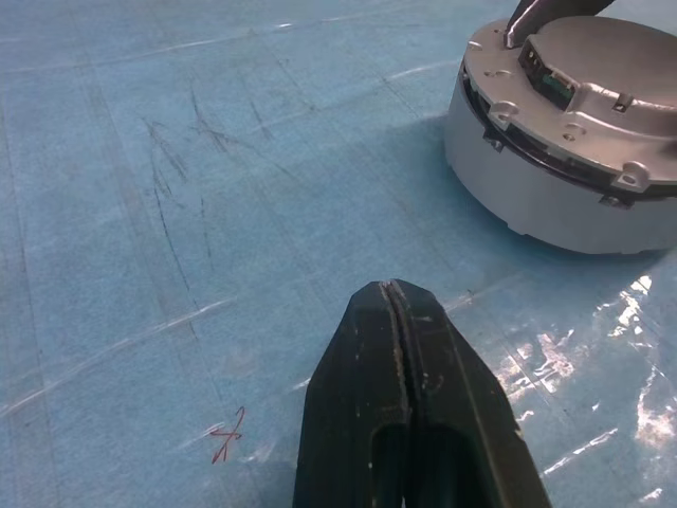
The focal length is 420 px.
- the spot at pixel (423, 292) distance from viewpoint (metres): 0.088
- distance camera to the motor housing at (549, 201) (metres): 0.117
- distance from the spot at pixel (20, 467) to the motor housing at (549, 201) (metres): 0.152
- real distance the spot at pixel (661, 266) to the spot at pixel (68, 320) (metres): 0.190
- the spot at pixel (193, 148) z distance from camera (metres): 0.161
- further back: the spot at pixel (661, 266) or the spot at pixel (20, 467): spot at pixel (661, 266)
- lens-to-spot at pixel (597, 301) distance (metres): 0.132
